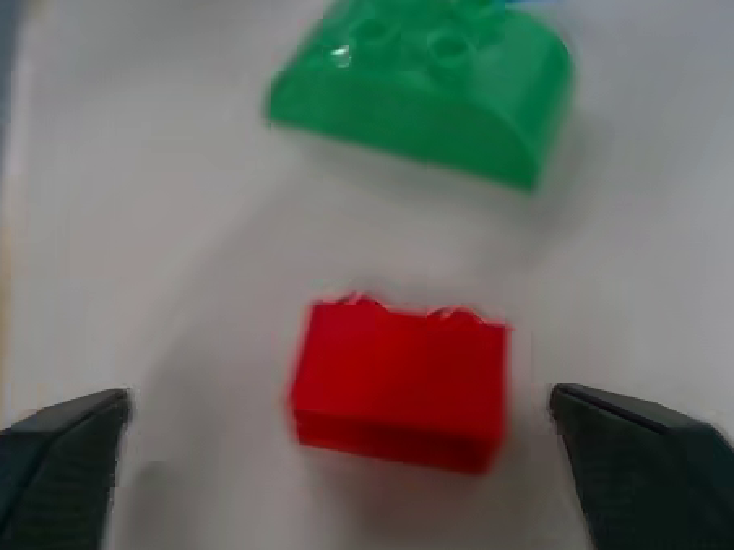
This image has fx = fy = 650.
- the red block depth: 0.093 meters
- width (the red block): 0.031 meters
